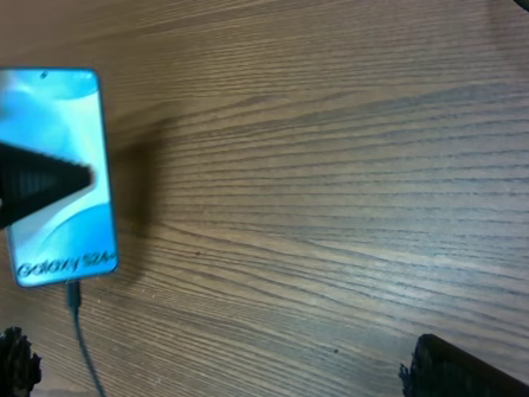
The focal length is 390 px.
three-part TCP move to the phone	Left 134 mm, up 30 mm, forward 212 mm
